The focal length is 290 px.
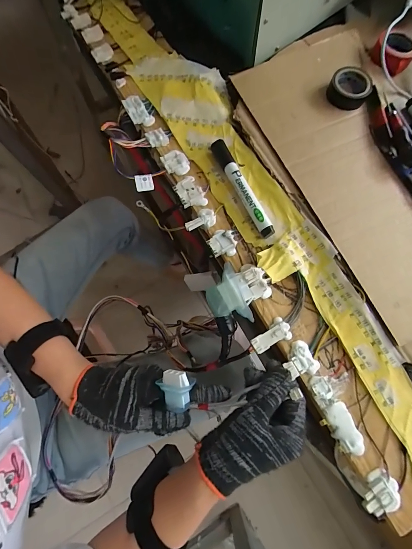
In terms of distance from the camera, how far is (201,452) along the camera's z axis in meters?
0.274

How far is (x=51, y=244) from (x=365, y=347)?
0.564 metres

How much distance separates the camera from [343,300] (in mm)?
311

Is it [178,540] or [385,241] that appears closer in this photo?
[178,540]

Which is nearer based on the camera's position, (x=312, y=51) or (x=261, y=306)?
(x=261, y=306)

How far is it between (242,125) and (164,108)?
0.341ft

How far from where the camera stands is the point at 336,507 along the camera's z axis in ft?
2.975

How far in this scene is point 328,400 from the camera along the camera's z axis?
0.293 m

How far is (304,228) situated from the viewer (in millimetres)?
329

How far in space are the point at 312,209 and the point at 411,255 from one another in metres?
0.118

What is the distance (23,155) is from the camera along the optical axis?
0.692 metres

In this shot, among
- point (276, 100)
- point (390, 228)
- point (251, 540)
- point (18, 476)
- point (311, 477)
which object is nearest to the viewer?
point (18, 476)

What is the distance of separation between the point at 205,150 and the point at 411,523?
447mm

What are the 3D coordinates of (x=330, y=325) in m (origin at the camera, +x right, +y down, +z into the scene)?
(0.135, 0.055, 0.308)

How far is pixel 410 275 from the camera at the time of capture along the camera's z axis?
12.23 inches

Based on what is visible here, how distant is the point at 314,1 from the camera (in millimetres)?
394

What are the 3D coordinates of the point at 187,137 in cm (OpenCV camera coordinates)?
(-2.4, -17.6, 36.7)

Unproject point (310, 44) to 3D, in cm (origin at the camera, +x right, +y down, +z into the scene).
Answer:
(14.7, -32.3, 40.2)

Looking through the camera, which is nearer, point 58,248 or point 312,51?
point 312,51

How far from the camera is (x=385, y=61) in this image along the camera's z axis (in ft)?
1.256

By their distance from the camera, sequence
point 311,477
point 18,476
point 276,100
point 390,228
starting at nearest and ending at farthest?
1. point 18,476
2. point 390,228
3. point 276,100
4. point 311,477

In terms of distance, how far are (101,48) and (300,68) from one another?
27.4 cm

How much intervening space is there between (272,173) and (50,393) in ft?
1.460
